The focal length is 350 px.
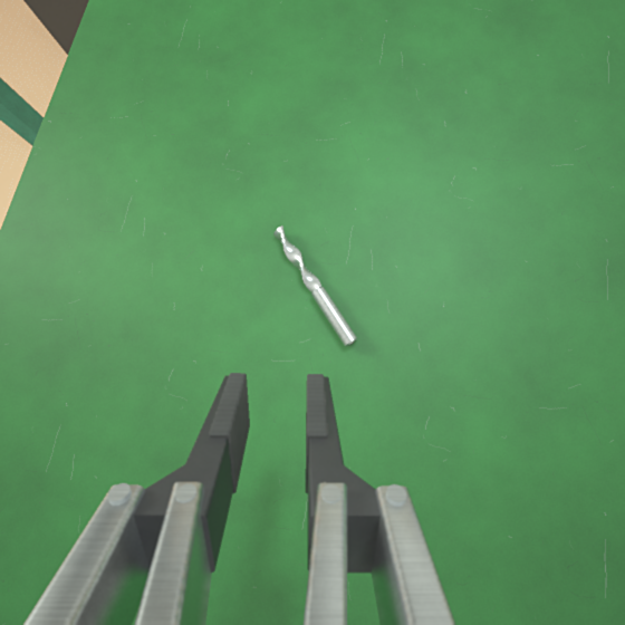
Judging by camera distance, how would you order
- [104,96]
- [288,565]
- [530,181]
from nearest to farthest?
[288,565]
[530,181]
[104,96]

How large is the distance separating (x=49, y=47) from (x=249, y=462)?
209.0 centimetres

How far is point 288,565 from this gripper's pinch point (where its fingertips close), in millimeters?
137

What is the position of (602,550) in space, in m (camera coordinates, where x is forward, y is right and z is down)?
(0.195, 0.162, 0.134)

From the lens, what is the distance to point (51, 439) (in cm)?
22.9

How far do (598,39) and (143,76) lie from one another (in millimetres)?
361

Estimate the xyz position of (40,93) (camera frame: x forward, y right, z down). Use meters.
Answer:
(1.449, -1.132, -0.913)

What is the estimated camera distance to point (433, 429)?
21.5 cm

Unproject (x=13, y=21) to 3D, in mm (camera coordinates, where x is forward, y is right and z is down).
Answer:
(1546, -1327, -1292)

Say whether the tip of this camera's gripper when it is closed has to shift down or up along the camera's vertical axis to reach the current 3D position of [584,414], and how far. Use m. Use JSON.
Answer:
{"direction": "down", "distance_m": 0.029}

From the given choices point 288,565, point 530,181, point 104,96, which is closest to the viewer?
point 288,565

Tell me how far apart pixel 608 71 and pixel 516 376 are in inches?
9.56

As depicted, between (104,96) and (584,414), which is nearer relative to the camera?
(584,414)

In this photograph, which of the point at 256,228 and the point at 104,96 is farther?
the point at 104,96

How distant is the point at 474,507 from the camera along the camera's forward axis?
0.204 meters

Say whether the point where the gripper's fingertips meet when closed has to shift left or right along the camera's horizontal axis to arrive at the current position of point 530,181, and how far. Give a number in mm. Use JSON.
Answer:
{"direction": "right", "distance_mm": 167}

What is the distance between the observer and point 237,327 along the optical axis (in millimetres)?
237

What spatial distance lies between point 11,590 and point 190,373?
0.165m

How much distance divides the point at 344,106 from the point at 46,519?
351 millimetres

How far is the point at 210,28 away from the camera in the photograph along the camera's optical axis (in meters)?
0.295

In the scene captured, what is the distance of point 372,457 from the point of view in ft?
0.701

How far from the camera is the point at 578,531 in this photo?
198mm

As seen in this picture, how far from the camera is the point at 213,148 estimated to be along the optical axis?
0.269 m

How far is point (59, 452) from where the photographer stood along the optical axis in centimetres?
22.7

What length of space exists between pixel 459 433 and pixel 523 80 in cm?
26.4

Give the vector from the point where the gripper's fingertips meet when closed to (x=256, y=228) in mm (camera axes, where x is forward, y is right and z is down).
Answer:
(122, -28, -94)
